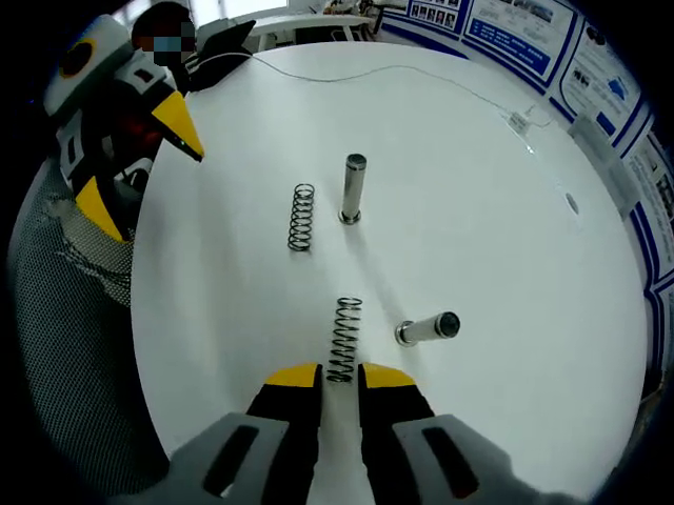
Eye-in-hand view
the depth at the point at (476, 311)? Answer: 0.142 meters
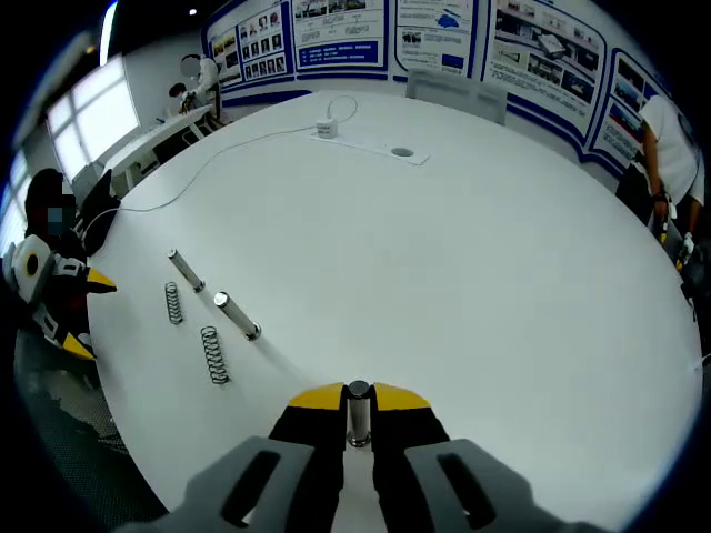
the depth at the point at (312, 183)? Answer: 0.320 meters
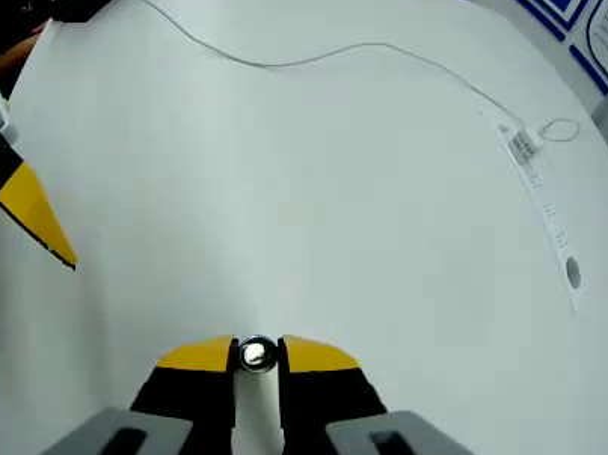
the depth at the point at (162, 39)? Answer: 0.286 meters
